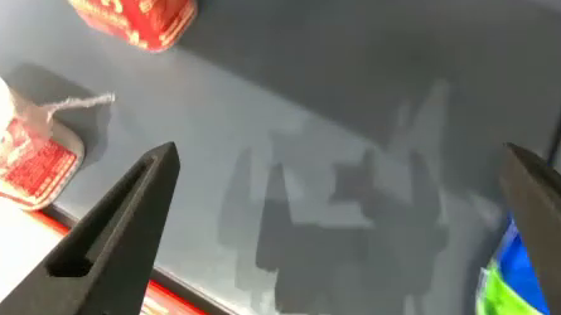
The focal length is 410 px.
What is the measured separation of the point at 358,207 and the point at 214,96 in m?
0.124

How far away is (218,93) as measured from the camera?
292mm

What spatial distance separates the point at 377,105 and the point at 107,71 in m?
0.193

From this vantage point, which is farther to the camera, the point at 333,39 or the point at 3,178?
the point at 333,39

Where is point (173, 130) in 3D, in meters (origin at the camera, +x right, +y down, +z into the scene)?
(-0.071, -0.018, 0.285)

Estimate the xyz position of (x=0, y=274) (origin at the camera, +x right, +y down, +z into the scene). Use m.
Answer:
(-0.177, 0.075, 0.273)

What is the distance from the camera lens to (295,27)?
1.008ft

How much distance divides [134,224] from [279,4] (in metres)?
0.258

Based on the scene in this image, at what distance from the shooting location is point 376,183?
258 millimetres

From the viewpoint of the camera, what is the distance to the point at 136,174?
10.8 cm

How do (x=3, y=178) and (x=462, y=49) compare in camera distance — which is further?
(x=462, y=49)

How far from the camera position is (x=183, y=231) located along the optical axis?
25.9cm

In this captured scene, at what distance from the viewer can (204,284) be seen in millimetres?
246

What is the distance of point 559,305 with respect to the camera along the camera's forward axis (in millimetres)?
87

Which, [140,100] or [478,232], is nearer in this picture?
[478,232]

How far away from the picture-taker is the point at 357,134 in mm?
271

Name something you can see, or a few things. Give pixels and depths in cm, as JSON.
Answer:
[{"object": "wipes pack", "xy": [520, 310], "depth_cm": 18.9}]

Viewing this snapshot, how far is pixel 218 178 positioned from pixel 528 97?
21.3 cm
